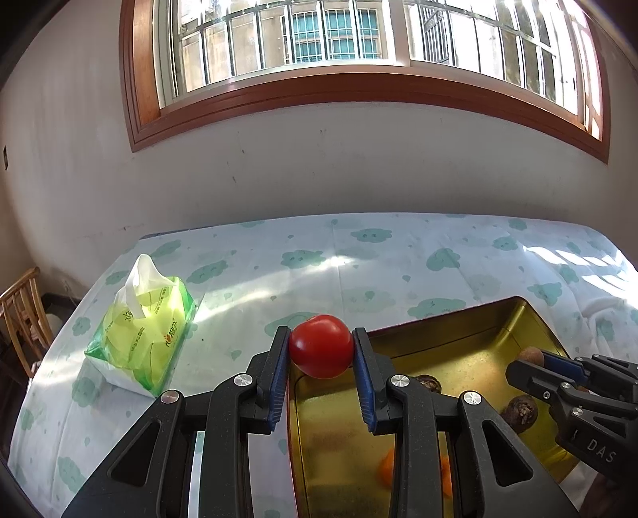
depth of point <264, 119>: 46.7 cm
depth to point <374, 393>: 7.4 cm
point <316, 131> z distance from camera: 47.7 cm
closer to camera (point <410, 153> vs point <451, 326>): point <451, 326>
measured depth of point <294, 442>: 13.0 cm
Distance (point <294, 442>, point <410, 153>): 55.5 cm
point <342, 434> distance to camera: 16.0 cm
